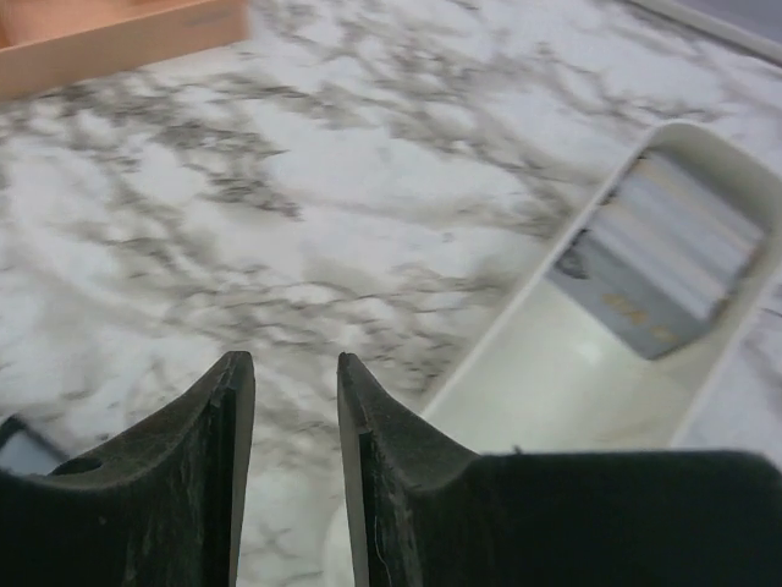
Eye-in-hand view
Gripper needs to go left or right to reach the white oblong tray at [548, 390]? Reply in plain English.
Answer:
To center on the white oblong tray at [548, 390], the arm must translate right.
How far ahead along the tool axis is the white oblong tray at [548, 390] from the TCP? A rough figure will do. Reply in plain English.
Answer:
To be level with the white oblong tray at [548, 390], the gripper must still advance 9 centimetres.
